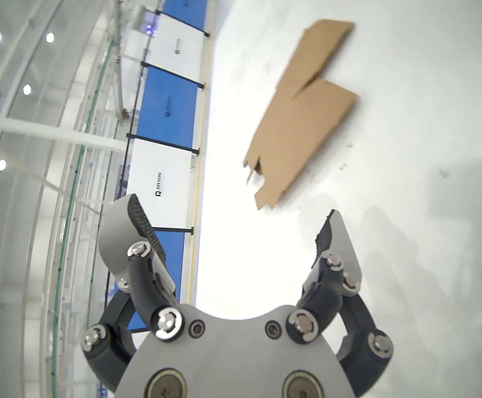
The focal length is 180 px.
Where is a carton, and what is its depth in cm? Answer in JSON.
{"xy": [302, 120], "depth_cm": 20.8}
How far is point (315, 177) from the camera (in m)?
0.199
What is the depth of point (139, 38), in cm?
497.4
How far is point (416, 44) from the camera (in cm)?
12.2
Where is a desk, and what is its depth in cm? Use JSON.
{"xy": [407, 196], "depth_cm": 12.5}
